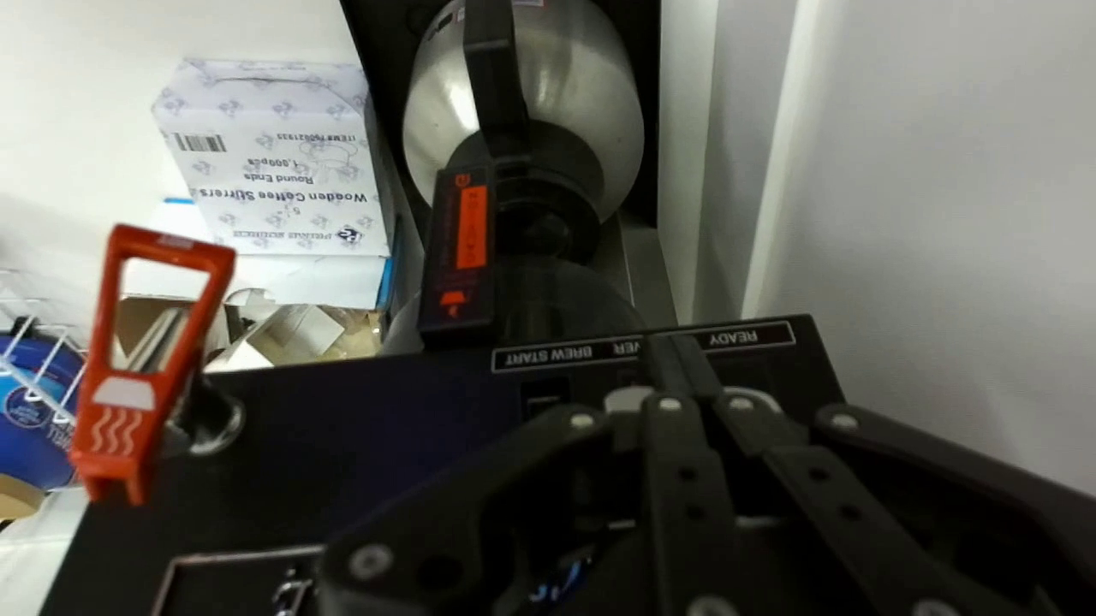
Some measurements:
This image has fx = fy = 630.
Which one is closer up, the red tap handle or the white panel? Should be the red tap handle.
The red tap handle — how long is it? close to 2.5 inches
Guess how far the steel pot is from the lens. 15.3 inches from the camera.
